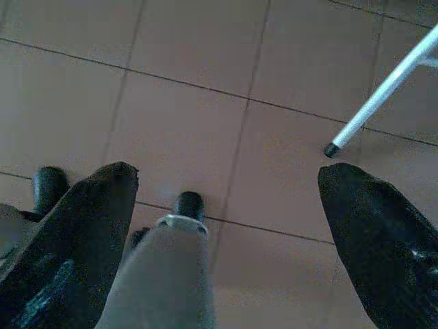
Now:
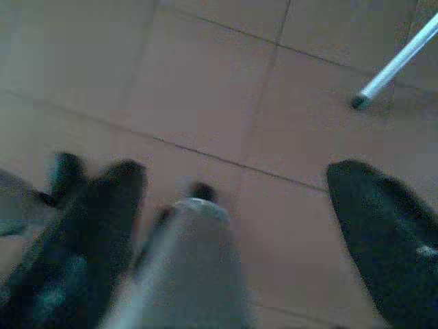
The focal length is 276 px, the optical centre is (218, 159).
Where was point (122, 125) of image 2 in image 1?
hidden
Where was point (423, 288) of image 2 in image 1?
on the gripper
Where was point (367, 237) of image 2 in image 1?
on the gripper
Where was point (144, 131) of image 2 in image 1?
hidden
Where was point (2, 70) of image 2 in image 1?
out of view
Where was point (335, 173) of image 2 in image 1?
on the gripper
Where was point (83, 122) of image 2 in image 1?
hidden
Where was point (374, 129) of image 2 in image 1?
hidden
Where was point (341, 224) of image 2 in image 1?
on the gripper
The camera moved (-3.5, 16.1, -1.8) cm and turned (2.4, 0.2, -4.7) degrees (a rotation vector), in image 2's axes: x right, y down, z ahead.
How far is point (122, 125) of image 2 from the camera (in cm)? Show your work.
Same point in image 1: hidden, so can't triangulate
Depth by eye ≈ 64.6 cm
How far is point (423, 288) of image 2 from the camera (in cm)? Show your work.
Same point in image 1: it moves with the camera, so can't triangulate
Depth by eye ≈ 5.9 cm
